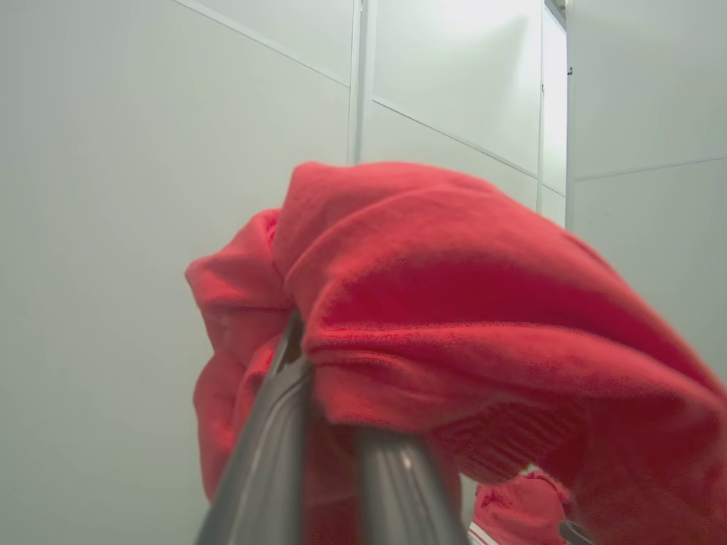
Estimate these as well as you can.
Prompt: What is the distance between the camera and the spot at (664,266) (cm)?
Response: around 122.5 cm

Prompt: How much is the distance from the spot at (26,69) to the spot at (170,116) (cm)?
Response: around 19.1 cm

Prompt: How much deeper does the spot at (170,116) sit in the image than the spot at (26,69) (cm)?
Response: around 13.3 cm

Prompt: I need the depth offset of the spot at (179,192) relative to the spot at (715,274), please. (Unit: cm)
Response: around -54.4 cm

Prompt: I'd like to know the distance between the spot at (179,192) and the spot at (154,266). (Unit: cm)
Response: around 13.0 cm

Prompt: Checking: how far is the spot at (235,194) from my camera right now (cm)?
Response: around 66.7 cm

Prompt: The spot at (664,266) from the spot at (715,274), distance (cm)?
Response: around 12.6 cm

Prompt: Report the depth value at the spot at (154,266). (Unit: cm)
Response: around 58.3 cm

